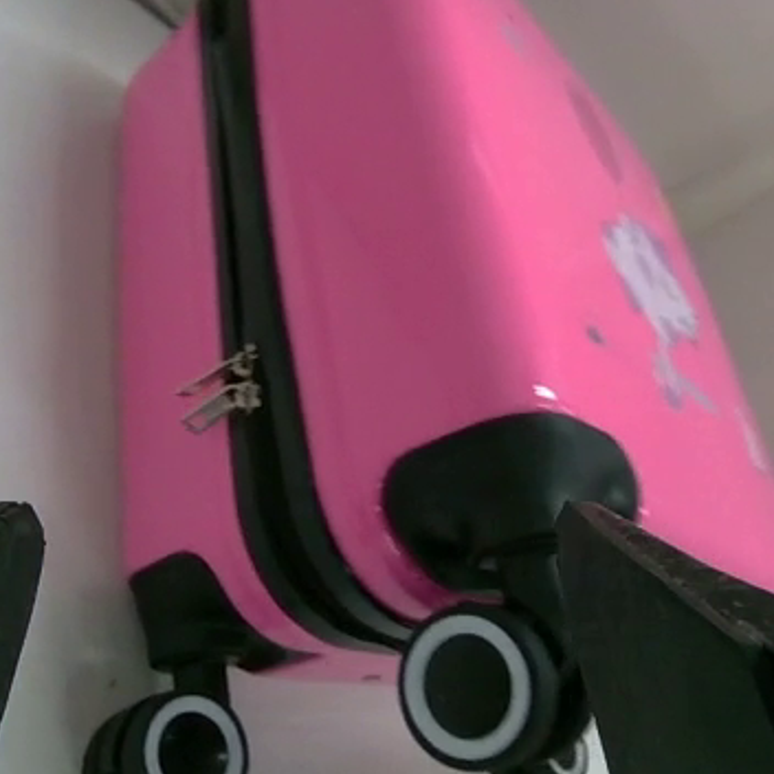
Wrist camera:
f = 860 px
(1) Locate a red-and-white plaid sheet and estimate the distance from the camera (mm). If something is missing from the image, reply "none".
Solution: none
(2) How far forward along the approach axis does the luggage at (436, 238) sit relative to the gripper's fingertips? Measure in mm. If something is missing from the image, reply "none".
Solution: 182 mm
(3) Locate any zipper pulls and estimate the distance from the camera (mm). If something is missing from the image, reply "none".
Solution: (240, 394), 369 mm
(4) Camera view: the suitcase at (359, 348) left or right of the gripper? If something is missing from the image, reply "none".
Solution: right
